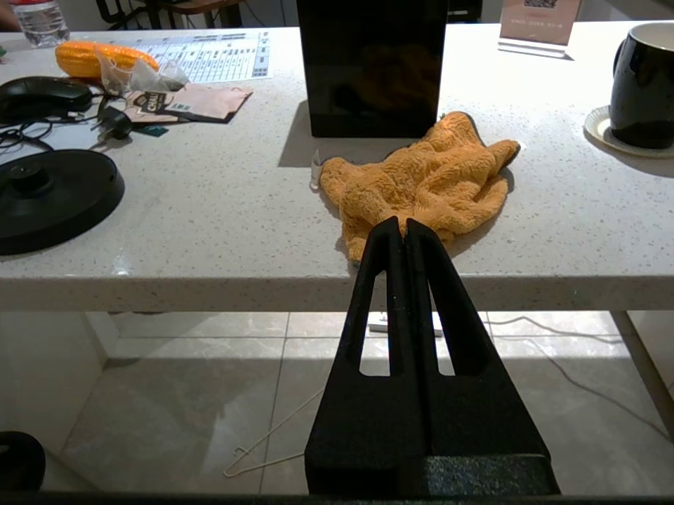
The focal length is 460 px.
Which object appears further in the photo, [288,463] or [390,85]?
[288,463]

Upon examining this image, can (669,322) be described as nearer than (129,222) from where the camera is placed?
No

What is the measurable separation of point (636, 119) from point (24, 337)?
1.229 m

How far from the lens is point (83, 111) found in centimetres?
51.2

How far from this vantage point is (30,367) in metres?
1.084

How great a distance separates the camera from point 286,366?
1316mm

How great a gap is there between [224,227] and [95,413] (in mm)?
1176

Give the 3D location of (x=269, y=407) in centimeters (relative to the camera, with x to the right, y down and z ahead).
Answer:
(-18.1, 42.2, 123.9)

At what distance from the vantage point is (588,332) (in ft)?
4.253

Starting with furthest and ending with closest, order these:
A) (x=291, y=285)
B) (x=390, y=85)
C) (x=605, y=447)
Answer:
(x=605, y=447), (x=390, y=85), (x=291, y=285)

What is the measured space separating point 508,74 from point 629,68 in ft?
0.612

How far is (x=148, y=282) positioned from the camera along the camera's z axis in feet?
1.068

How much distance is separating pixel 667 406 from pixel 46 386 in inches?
61.73

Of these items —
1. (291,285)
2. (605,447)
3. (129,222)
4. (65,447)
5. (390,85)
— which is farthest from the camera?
(65,447)

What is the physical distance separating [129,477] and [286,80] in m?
1.058

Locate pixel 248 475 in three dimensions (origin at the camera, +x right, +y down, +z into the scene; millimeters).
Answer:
(-214, 551, 1123)

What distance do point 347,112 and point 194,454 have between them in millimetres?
1042

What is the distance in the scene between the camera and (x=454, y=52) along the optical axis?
2.111 feet

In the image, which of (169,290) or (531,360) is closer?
(169,290)

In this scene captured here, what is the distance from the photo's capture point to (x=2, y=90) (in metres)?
0.495

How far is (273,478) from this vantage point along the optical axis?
3.647ft

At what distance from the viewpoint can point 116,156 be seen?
0.443 metres

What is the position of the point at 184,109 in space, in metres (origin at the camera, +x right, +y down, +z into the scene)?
(-0.166, -0.156, 0.511)
